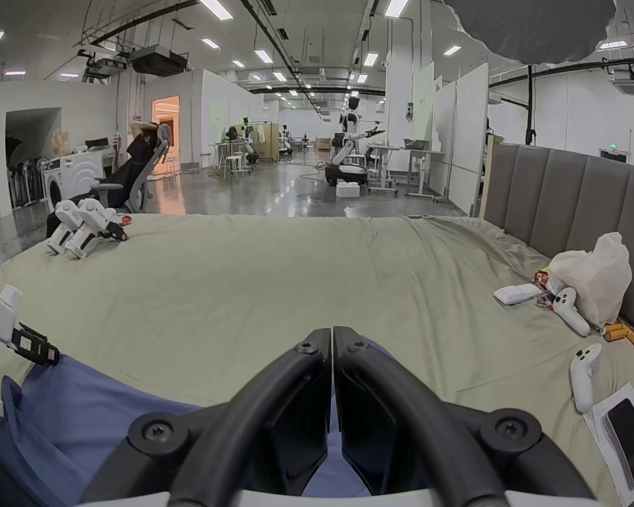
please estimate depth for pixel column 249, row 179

approximately 467.4 centimeters

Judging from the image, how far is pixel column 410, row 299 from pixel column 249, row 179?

approximately 473.5 centimeters

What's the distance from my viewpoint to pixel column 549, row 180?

approximately 50.9 centimeters

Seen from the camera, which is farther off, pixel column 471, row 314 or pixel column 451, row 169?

pixel column 451, row 169

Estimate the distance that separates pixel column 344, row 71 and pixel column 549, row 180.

approximately 780.3 centimeters

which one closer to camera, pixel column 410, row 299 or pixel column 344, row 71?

pixel column 410, row 299

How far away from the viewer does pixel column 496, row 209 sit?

approximately 81.4 centimeters

